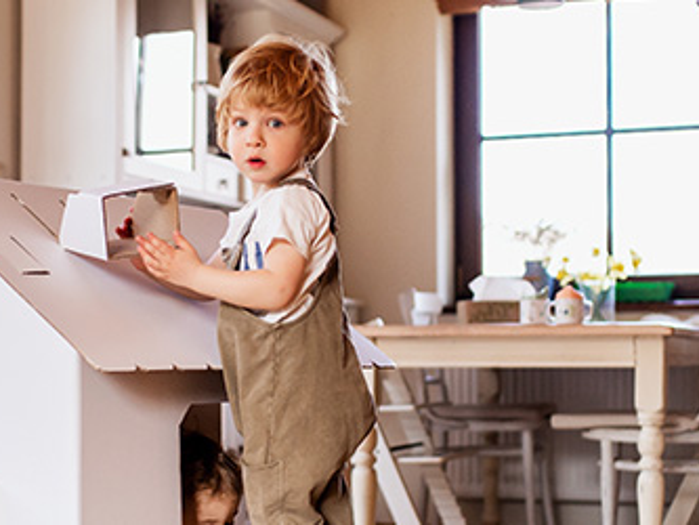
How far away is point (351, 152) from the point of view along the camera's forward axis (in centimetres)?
586

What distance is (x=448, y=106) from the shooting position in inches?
233

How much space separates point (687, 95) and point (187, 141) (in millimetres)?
2168

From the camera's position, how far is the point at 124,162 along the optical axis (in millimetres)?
3940

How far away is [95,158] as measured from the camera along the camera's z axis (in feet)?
12.8

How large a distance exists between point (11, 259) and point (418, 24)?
432 cm

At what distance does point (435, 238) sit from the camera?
5729 millimetres

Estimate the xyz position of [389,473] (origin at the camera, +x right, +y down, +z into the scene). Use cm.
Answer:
(10, 56, 417)

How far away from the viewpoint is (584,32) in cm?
586

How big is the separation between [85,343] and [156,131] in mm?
2688

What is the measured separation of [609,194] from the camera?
5.79 m

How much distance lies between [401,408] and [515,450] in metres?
0.66

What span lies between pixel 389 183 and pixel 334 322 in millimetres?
4083

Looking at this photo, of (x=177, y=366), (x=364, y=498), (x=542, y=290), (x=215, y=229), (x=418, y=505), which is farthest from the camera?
(x=418, y=505)

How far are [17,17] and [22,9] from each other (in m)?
0.02

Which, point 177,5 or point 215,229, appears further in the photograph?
point 177,5

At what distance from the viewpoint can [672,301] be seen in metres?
5.67

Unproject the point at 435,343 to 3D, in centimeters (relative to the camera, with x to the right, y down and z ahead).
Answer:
(21, 20, 385)

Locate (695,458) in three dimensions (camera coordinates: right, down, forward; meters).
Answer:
(1.16, 0.66, 5.36)

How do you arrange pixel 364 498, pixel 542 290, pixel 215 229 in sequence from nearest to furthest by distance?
pixel 215 229, pixel 364 498, pixel 542 290

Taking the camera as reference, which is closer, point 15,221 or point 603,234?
point 15,221

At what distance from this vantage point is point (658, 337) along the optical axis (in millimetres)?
3702

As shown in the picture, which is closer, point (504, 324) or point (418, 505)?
point (504, 324)
